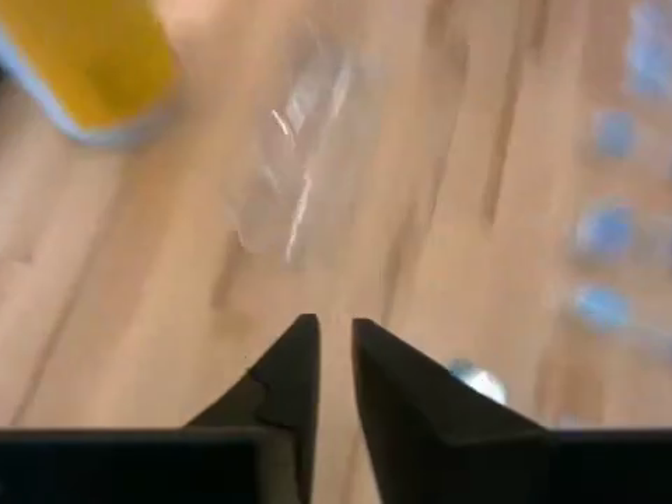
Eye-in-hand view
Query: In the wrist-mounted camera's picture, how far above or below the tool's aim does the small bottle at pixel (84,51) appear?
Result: 7.8 cm up.
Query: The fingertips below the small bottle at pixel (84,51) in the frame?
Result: Yes.
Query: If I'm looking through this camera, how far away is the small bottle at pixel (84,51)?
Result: 26.2 cm.
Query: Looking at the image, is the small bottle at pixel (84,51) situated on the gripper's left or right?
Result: Left.
